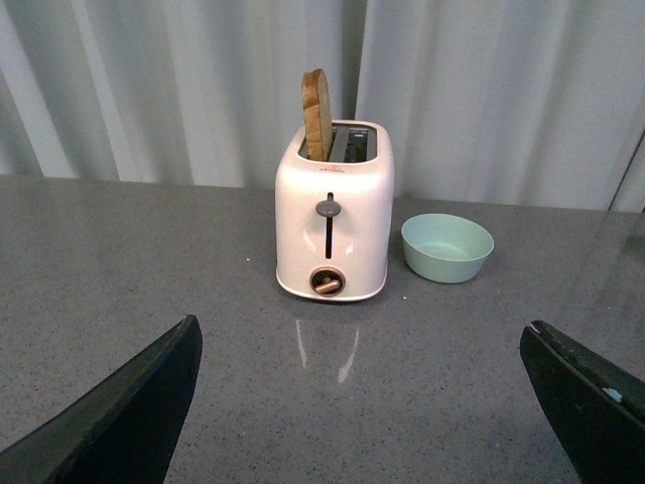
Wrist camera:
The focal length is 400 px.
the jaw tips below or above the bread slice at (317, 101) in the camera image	below
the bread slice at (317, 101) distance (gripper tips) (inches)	14.6
